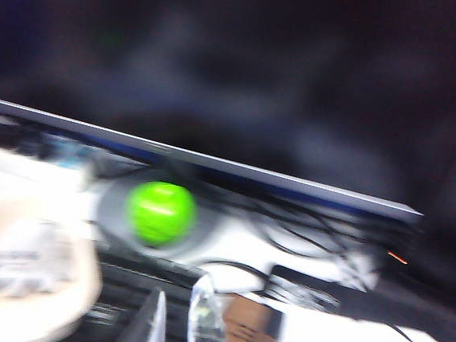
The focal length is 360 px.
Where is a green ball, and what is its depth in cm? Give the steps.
Pixel: (161, 212)
Edges: (161, 182), (161, 247)
Size in the image = 247 - 182 = 65 px
Actual size ~ 8.5 cm
Depth = focal length * actual size / size in the image = 360 * 8.5 / 65 = 47.1 cm
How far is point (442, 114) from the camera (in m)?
0.350
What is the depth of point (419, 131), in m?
0.363
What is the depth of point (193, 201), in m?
0.575
